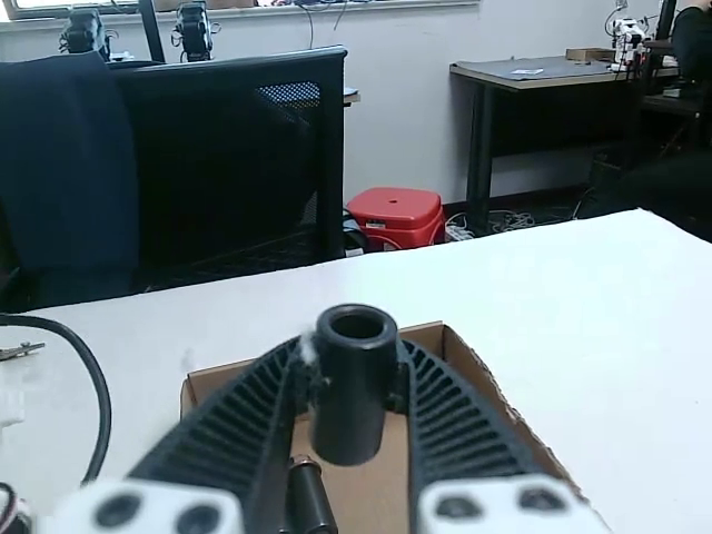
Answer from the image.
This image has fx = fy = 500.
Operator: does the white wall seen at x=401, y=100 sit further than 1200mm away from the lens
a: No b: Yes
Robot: b: Yes
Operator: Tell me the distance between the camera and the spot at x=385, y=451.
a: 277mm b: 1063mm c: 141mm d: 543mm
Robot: a: 277mm
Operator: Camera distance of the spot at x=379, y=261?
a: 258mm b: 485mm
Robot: b: 485mm
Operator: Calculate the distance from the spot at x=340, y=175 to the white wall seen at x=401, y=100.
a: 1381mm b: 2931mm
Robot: a: 1381mm
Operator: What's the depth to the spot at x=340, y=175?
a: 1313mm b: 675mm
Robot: b: 675mm
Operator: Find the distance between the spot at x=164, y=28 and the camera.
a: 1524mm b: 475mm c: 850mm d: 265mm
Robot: a: 1524mm
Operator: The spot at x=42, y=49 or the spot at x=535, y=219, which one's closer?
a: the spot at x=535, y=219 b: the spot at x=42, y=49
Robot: b: the spot at x=42, y=49
